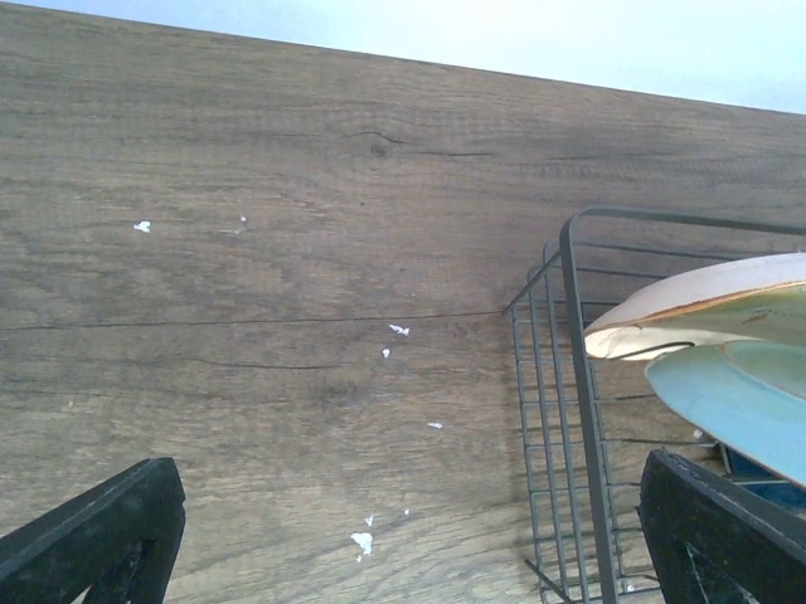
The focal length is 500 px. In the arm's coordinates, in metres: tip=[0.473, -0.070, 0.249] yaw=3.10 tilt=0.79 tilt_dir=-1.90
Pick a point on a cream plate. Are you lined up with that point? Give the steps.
Cream plate: pixel (705, 308)
Going straight down, the gripper lands at: (309, 472)
Error right in the image ≈ 0.191 m
Error up in the image ≈ 0.082 m
Image right, in the arm's axes = (cos(yaw), sin(yaw)) = (cos(3.10), sin(3.10)) = (-0.999, 0.042)
Image up, in the arm's axes = (-sin(yaw), cos(yaw)) = (-0.042, -0.999)
Move = error right × image right + error up × image up = 0.191 × (-0.999, 0.042) + 0.082 × (-0.042, -0.999) = (-0.194, -0.074) m
Goal = tip + move = (0.473, -0.070) + (-0.194, -0.074) = (0.279, -0.144) m
Length of the move = √((-0.194)² + (-0.074)²) = 0.208 m
Lined up (within 0.02 m)? 0.208 ≥ 0.02, so no
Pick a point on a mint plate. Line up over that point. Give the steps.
Mint plate: pixel (743, 403)
Going straight down, the gripper lands at: (309, 472)
Error right in the image ≈ 0.200 m
Error up in the image ≈ 0.032 m
Image right, in the arm's axes = (cos(yaw), sin(yaw)) = (cos(3.10), sin(3.10)) = (-0.999, 0.042)
Image up, in the arm's axes = (-sin(yaw), cos(yaw)) = (-0.042, -0.999)
Move = error right × image right + error up × image up = 0.200 × (-0.999, 0.042) + 0.032 × (-0.042, -0.999) = (-0.201, -0.024) m
Goal = tip + move = (0.473, -0.070) + (-0.201, -0.024) = (0.272, -0.094) m
Length of the move = √((-0.201)² + (-0.024)²) = 0.202 m
Already lined up (within 0.02 m)? 0.202 ≥ 0.02, so no
